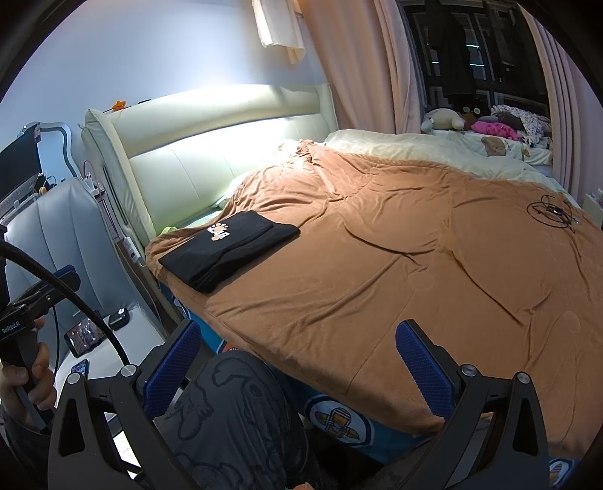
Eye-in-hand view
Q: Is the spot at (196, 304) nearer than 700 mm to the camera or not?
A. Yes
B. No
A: A
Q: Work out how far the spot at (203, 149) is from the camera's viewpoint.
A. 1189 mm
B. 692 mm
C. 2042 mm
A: A
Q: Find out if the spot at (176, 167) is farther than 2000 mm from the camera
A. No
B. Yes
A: A
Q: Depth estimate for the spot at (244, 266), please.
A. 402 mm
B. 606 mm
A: B
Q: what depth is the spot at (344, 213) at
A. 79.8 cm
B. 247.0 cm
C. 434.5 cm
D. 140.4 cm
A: A
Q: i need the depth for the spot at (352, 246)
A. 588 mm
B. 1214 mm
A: A
